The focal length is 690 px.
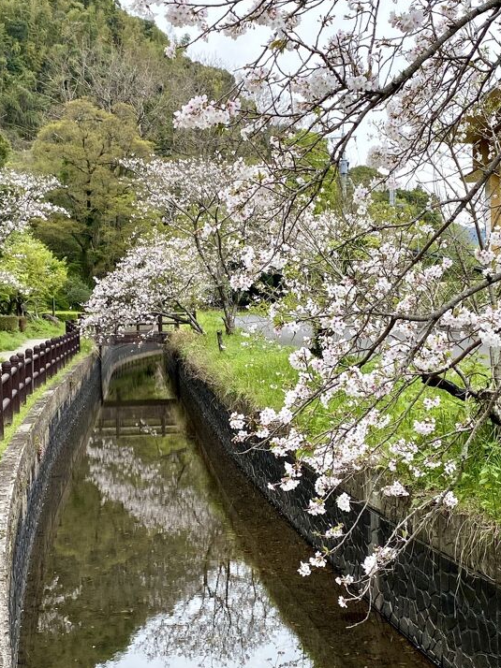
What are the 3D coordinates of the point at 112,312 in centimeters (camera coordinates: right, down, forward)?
(-439, -67, 2203)

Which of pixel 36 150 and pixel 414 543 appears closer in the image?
pixel 414 543

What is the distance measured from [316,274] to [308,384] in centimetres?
513

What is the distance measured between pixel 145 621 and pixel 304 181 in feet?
14.2

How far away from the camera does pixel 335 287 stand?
4.48 metres

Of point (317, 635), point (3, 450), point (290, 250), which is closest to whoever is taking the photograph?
point (290, 250)

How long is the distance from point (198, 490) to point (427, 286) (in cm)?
575

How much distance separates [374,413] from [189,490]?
23.7ft

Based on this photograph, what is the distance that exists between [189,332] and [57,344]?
23.4 feet

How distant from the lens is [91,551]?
7.57 metres

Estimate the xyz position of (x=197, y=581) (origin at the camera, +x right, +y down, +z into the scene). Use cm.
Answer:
(-53, 246, 679)

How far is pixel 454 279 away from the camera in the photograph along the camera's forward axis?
743 cm

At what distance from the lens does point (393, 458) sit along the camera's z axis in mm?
4934

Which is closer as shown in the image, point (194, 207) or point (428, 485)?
point (428, 485)

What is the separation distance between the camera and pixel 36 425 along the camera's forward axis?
9.02 m

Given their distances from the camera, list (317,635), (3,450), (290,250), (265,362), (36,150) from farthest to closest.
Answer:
(36,150)
(265,362)
(3,450)
(317,635)
(290,250)

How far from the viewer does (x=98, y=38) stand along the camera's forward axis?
183 feet

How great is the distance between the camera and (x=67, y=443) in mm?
12893

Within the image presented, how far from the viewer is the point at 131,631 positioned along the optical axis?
5.73m

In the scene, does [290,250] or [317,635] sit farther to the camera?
[317,635]

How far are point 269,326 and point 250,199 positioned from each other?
411 inches

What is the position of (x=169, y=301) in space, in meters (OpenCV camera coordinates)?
(-2.43, -0.96, 20.64)

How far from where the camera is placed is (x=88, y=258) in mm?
34973
